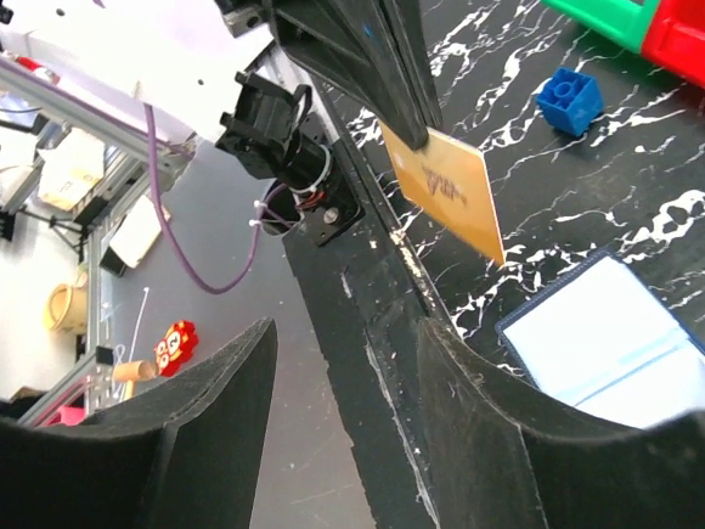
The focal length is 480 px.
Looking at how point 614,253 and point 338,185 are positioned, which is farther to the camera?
point 338,185

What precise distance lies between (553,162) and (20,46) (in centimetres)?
45.9

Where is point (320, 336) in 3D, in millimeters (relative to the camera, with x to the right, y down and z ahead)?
(-34, 75, 499)

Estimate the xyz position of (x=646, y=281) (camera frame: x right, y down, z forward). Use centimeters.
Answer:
(20.6, 1.2, 33.2)

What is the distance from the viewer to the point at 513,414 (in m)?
0.076

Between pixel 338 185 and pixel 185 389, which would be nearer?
pixel 185 389

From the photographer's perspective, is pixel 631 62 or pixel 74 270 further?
pixel 74 270

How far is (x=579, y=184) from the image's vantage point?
1.261 feet

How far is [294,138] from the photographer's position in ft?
1.715

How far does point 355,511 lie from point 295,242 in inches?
11.79

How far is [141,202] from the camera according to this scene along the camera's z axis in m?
0.811

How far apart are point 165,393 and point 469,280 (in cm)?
35.6

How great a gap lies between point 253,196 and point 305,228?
0.134m

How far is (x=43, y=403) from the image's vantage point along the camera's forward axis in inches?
31.79

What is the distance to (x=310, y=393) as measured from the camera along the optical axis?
0.481 metres

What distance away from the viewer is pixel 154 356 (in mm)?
680

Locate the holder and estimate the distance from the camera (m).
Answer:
(624, 359), 0.314 m

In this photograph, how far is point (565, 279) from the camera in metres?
0.360
